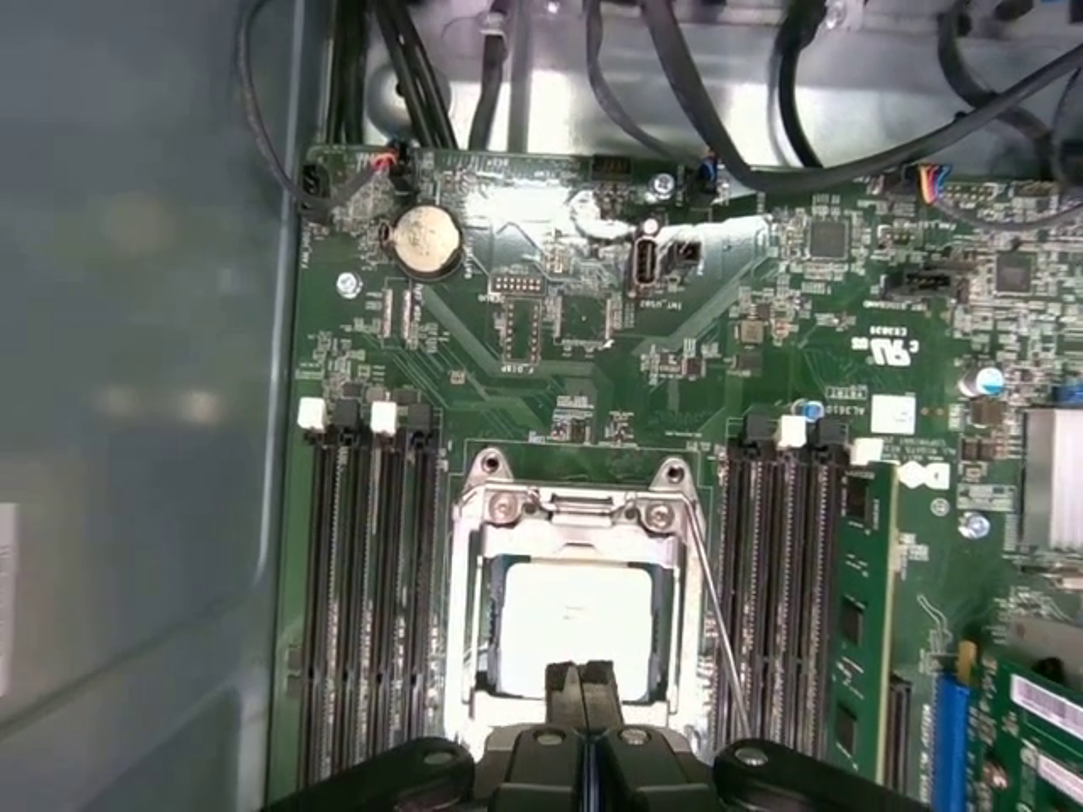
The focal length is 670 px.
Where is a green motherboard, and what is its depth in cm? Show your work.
Pixel: (606, 325)
Endpoints: (286, 472), (1021, 499)
Span in the image = √((1021 - 286)² + (499 - 472)²) = 735 px
Real span ≈ 22.8 cm
Depth = focal length · real span / span in the image = 670 · 22.8 / 735 = 20.8 cm
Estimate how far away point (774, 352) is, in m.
0.21
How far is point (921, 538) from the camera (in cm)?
20.6
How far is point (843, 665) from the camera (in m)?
0.19
